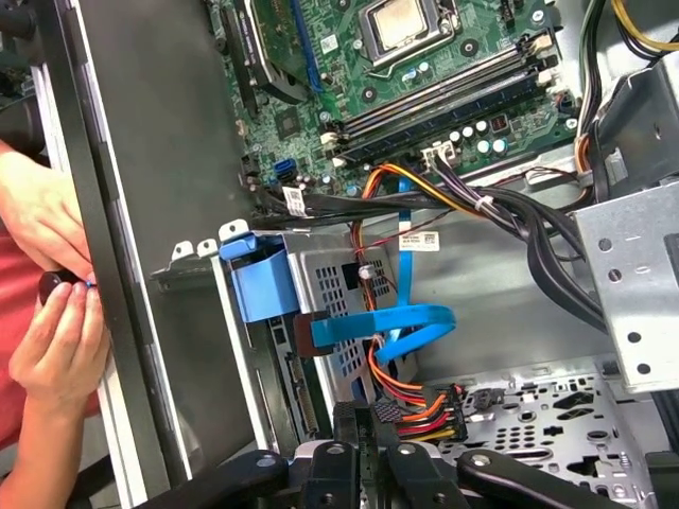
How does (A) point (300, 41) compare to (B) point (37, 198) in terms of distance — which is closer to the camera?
(A) point (300, 41)

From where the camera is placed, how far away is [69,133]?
0.226 m

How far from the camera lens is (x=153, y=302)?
0.219 m

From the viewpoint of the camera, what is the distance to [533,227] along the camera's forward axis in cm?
20.5

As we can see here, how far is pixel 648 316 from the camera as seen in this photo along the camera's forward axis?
0.429 feet

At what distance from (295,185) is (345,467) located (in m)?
0.272

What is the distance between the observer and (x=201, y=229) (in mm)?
288

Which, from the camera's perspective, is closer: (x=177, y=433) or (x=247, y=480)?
(x=247, y=480)

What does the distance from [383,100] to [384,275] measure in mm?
133

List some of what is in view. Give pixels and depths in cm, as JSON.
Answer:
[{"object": "black power connector", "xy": [457, 411], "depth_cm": 18.0}, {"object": "green motherboard", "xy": [424, 64], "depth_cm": 29.5}, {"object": "small white tag", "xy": [421, 240], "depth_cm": 26.9}]

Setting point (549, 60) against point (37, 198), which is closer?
point (549, 60)

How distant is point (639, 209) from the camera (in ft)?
0.427

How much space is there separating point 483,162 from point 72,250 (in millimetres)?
419

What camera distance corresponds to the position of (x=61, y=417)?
1.628 feet

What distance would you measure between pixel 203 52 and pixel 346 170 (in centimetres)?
16.5

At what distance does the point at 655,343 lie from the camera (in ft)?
0.428

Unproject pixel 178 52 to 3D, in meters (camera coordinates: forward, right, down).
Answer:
(0.323, -0.123, -0.162)

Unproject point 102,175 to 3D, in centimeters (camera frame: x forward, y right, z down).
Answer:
(22.2, -12.5, -4.5)
